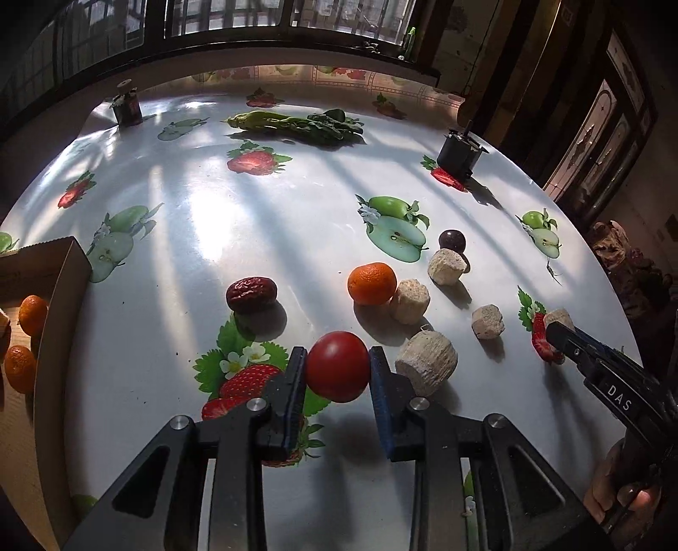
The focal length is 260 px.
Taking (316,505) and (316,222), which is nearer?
(316,505)

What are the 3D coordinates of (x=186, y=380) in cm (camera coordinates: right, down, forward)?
(-8.8, 5.5, 12.6)

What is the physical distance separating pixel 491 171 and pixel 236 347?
48.7 cm

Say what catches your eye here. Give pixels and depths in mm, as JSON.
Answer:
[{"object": "pale cork-like chunk", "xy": [410, 301], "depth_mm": 162}, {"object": "dark plum", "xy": [451, 240], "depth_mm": 216}, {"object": "larger chunk", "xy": [427, 363], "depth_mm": 132}, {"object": "red date", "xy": [251, 295], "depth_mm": 148}, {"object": "orange", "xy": [372, 283], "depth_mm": 160}, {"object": "red tomato", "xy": [337, 367], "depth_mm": 102}]

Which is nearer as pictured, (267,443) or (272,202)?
(267,443)

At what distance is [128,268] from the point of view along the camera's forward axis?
0.156 meters

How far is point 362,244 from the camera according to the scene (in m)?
0.213

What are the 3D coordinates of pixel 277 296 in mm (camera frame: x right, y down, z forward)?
(-40, 7, 170)

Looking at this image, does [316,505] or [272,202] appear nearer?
[316,505]

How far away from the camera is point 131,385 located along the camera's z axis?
0.113 metres

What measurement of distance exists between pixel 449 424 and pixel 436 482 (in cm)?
2.3

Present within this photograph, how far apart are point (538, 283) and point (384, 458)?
0.260m

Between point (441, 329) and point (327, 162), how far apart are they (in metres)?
0.224

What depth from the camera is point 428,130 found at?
45.4 cm

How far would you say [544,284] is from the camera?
24.3 centimetres

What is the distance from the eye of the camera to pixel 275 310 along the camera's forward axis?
0.538ft

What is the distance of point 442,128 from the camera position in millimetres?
486

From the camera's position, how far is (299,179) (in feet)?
0.823
